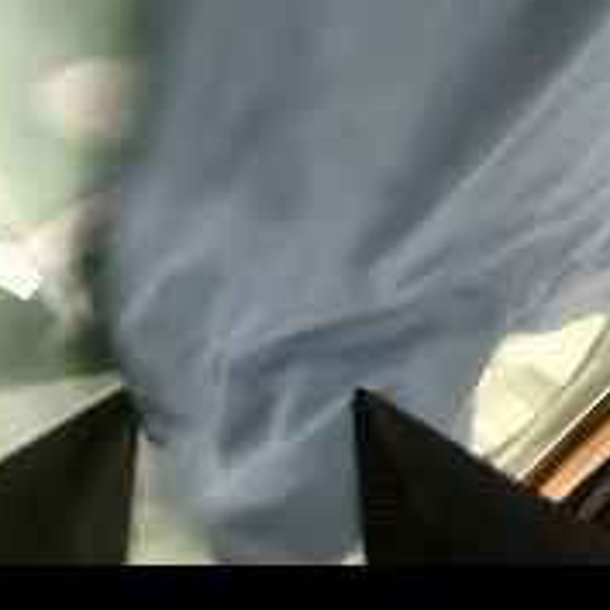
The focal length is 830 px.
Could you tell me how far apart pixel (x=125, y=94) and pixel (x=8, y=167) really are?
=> 0.8 in
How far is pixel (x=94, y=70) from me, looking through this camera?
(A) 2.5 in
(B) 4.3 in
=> B
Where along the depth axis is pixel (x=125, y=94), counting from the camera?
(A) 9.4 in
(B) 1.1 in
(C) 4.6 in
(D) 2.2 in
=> C
